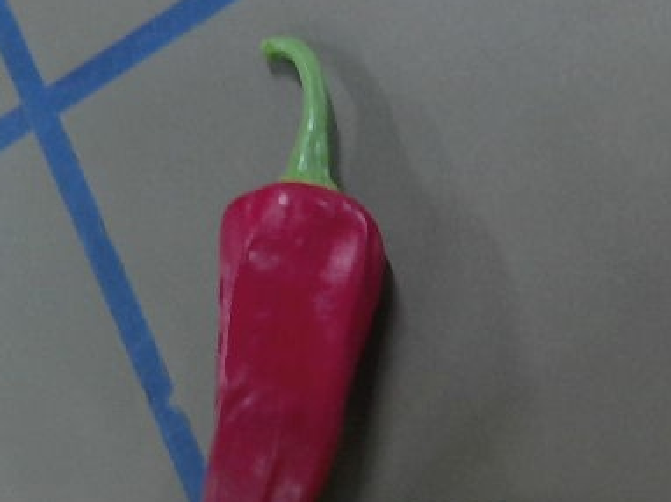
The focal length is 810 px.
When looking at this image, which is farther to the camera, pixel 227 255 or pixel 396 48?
pixel 396 48

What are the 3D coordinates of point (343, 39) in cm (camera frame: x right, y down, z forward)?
(0.2, -5.9, 22.9)

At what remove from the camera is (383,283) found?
0.221 meters

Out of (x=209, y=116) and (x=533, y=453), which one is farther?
(x=209, y=116)

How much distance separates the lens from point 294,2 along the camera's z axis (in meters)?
0.235

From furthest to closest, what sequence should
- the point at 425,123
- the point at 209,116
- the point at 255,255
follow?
the point at 209,116 > the point at 425,123 > the point at 255,255

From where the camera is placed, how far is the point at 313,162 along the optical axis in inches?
8.40

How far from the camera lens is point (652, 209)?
0.201m

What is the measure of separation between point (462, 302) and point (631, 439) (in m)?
0.055

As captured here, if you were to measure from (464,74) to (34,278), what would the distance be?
5.71 inches

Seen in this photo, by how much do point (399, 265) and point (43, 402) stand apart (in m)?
0.121

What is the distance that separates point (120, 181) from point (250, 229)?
67 millimetres

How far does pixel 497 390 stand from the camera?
210mm

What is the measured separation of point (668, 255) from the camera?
199 millimetres

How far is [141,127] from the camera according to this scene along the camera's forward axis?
0.813 ft

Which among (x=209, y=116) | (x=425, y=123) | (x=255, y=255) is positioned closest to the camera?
(x=255, y=255)

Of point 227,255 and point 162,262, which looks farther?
point 162,262

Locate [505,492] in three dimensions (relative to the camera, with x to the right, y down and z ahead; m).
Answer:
(0.044, 0.063, 0.207)

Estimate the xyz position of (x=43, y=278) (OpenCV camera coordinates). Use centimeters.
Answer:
(-9.1, 0.9, 25.6)

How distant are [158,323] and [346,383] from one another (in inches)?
2.77

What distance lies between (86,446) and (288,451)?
83mm

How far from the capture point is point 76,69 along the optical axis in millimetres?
256

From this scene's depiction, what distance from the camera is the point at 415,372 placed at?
21.7cm
